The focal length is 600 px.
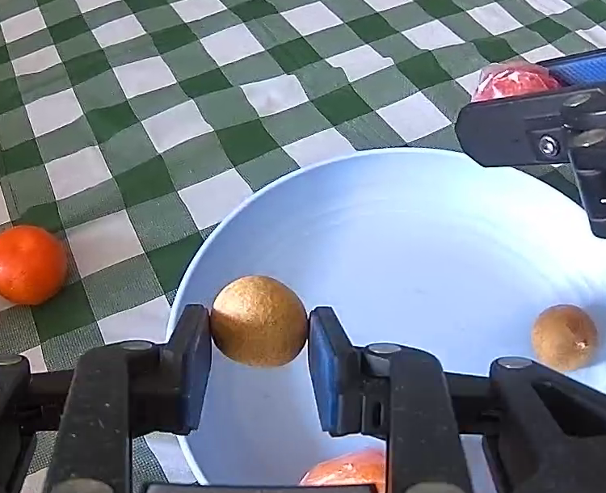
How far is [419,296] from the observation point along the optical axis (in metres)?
0.258

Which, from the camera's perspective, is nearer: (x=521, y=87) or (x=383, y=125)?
(x=521, y=87)

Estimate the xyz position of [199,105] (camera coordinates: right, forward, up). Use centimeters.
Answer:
(-6.0, 33.8, 8.1)

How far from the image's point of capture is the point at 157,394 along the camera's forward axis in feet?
0.334

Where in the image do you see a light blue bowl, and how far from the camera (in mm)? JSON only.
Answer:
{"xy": [409, 235], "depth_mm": 274}

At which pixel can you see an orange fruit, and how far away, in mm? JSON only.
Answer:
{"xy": [348, 469], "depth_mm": 187}

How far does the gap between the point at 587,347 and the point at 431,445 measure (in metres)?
0.172

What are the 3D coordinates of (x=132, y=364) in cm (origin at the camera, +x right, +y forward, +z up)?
(-3.0, 10.3, -2.1)

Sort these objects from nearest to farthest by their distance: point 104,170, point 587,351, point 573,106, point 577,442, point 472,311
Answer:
point 577,442, point 573,106, point 587,351, point 472,311, point 104,170

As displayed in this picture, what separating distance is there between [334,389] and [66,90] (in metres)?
0.308

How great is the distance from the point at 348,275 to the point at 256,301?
0.391ft

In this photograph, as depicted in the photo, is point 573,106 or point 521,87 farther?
point 521,87

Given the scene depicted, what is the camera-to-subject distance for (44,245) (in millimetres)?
252

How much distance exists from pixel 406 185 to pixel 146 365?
0.641ft

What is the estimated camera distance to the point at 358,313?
25.4cm

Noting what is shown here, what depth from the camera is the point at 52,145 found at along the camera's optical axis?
1.054 feet

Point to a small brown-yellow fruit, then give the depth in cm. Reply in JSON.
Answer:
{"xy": [259, 322], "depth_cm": 14.7}

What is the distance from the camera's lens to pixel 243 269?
0.254 m

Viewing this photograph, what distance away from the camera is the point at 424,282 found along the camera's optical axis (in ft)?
0.859

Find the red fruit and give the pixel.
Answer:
(514,83)

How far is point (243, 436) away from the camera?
21.8 centimetres
